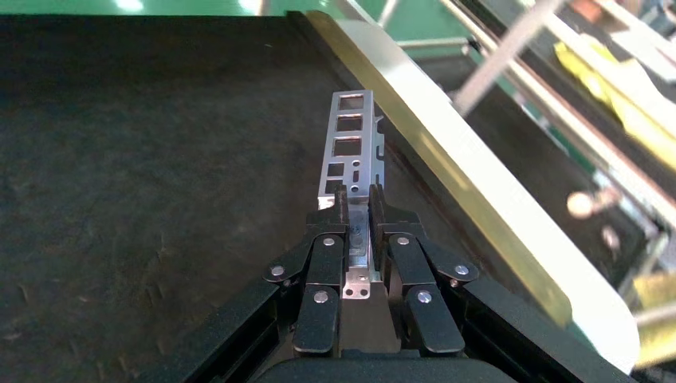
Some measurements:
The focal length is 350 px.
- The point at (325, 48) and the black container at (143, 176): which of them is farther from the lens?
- the point at (325, 48)
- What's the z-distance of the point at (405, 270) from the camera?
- approx. 10.7 cm
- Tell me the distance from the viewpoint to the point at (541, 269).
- approx. 31.8 cm
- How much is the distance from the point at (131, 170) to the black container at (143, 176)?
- approx. 0.9 cm
